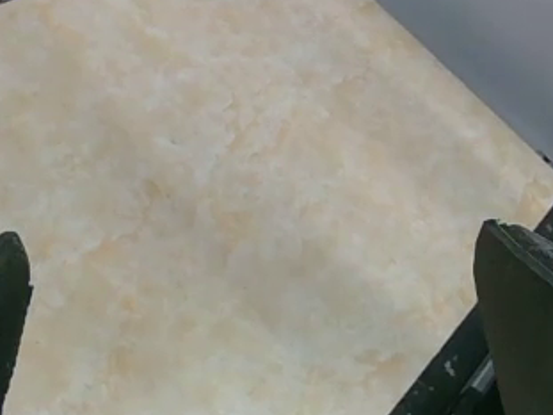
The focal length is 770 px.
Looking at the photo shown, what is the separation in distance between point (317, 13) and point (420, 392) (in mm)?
447

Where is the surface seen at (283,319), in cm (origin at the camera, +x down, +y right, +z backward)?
(9.4, 0.6, -66.2)

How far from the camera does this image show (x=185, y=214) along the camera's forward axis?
67.6 cm

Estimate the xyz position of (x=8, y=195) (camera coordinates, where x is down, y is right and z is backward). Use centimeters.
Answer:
(-1.0, -21.7, -61.8)

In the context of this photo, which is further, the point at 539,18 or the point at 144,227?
the point at 539,18

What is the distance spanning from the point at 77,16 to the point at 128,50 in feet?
0.199

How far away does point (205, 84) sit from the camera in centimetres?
76.3

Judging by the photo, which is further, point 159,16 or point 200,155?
point 159,16

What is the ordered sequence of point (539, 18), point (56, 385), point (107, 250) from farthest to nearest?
point (539, 18)
point (107, 250)
point (56, 385)

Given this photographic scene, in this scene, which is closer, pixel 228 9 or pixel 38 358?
pixel 38 358

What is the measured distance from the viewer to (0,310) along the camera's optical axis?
0.431 ft

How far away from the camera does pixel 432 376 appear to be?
69.6 cm

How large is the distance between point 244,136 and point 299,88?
0.104 m

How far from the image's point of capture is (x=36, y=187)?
632mm

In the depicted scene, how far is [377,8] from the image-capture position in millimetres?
942

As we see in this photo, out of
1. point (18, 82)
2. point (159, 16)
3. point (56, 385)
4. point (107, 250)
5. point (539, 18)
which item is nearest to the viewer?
point (56, 385)

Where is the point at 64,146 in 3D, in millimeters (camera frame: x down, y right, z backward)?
(-53, -184, -662)

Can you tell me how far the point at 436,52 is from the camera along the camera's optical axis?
1011mm

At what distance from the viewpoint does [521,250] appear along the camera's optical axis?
12.9cm

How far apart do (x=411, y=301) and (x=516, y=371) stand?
60.8 cm

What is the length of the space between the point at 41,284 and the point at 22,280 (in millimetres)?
468

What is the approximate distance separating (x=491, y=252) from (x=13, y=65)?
62.4cm

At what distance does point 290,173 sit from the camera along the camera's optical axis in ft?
2.456
